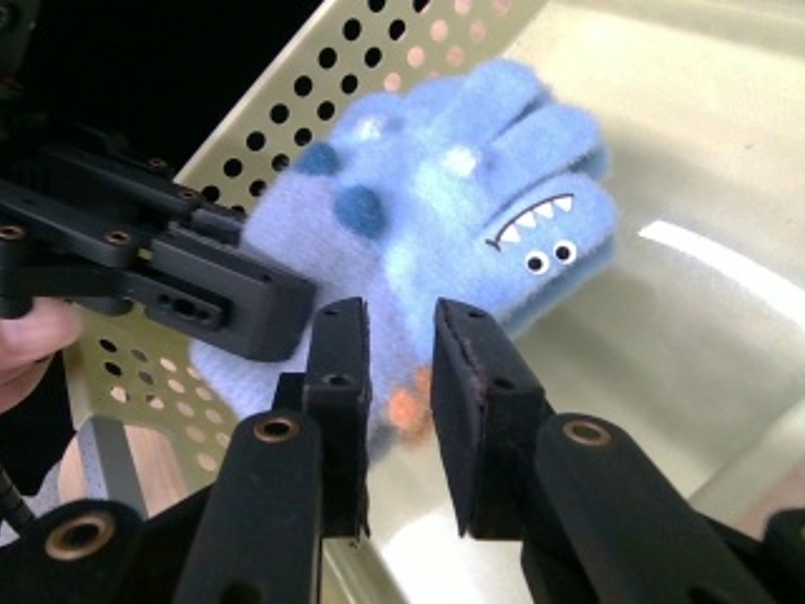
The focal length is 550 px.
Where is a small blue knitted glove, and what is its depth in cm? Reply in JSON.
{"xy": [444, 205], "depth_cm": 13.6}
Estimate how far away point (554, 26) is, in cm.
25.2
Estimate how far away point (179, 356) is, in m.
0.263
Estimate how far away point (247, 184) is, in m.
0.239
